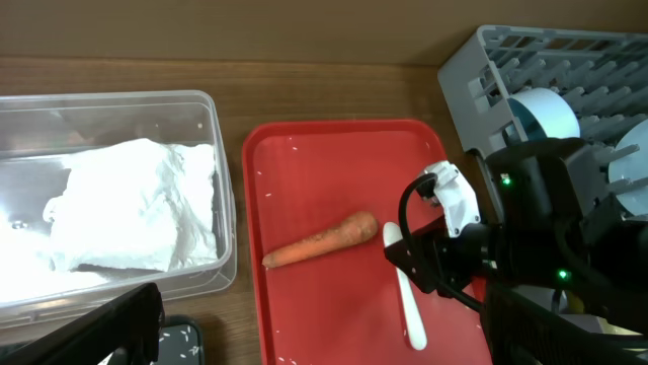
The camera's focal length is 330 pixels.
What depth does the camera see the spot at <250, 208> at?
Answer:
40.1 centimeters.
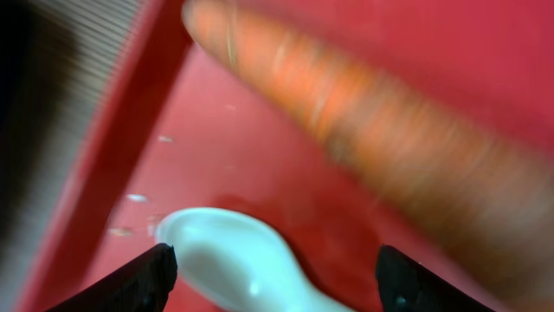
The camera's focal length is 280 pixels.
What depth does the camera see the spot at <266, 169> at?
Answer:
10.7 centimeters.
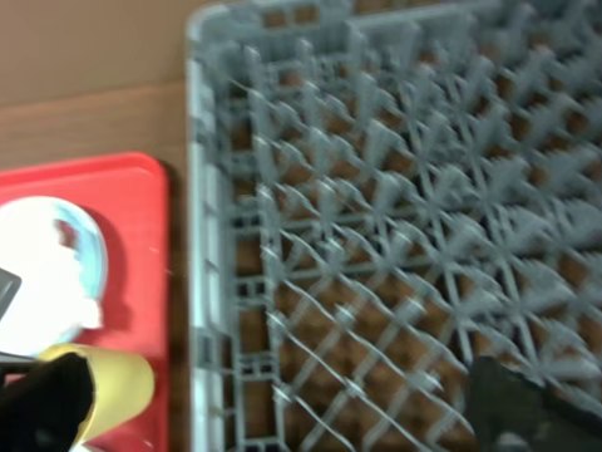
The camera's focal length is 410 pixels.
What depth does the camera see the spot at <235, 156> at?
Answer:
44.4 centimeters.
